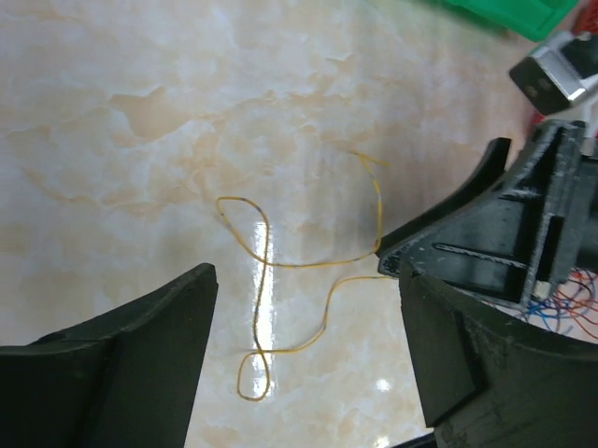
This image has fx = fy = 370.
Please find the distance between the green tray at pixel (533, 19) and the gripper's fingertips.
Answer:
14.1 in
